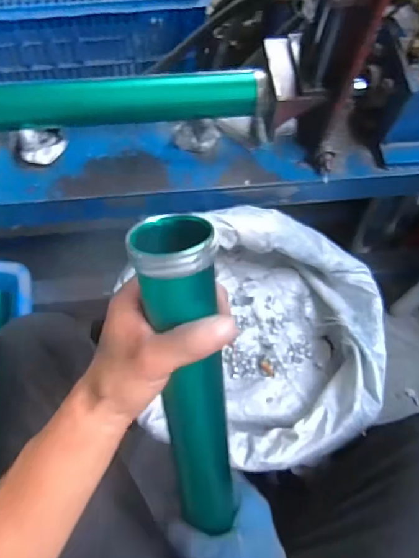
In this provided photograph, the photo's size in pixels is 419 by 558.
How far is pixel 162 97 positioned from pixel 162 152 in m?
0.07

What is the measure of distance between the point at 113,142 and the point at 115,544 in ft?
1.61

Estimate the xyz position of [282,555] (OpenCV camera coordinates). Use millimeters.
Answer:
(73, 276, 462)

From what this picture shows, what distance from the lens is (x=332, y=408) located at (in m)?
0.63

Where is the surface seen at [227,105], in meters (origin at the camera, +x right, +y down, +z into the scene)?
(0.023, -0.222, 0.596)

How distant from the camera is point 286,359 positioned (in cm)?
72.0

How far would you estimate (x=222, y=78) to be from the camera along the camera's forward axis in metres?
0.57

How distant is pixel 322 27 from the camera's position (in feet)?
1.66

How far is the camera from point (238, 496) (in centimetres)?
46.1

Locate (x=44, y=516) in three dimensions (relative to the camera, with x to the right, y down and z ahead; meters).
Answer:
(-0.114, 0.165, 0.320)

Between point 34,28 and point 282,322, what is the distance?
0.73 meters

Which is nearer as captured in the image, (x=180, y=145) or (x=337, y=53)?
(x=337, y=53)

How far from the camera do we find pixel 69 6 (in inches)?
34.80

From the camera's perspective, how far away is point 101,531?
506 millimetres

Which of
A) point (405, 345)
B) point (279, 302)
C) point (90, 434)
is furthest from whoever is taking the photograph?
point (405, 345)

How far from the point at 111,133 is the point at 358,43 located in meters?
0.33

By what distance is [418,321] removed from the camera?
41.61 inches

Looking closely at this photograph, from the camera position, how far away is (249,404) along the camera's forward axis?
66.6 cm

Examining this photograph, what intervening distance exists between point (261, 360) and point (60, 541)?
0.43 metres

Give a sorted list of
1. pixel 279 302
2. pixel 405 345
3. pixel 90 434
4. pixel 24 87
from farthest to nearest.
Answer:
1. pixel 405 345
2. pixel 279 302
3. pixel 24 87
4. pixel 90 434

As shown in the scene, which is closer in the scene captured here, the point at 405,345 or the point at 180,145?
the point at 180,145

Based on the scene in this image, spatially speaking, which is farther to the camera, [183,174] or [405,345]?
[405,345]

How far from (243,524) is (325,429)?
20.6cm
